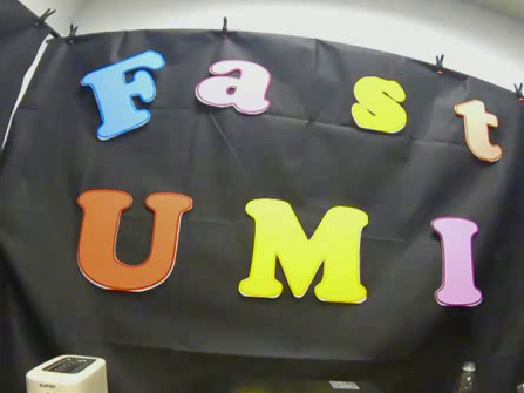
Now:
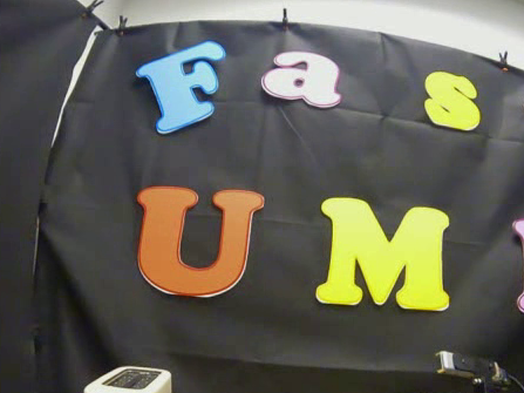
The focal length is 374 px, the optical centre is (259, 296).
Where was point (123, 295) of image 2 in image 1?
[64, 290]
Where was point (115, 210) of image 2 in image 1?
[57, 212]
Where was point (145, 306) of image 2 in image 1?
[84, 300]
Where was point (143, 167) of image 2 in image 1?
[83, 171]
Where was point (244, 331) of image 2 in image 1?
[172, 323]
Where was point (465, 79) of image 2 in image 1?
[395, 83]
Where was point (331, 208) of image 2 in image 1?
[254, 208]
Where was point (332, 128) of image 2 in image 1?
[259, 133]
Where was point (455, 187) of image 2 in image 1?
[377, 187]
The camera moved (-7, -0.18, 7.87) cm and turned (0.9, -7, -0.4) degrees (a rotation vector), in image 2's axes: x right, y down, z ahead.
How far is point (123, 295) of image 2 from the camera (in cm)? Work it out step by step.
Same point in image 1: (64, 290)
Lens distortion: too large to triangulate
Estimated depth ≈ 83.4 cm
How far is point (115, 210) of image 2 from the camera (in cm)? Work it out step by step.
Same point in image 1: (57, 212)
Lens distortion: too large to triangulate
Estimated depth ≈ 84.2 cm
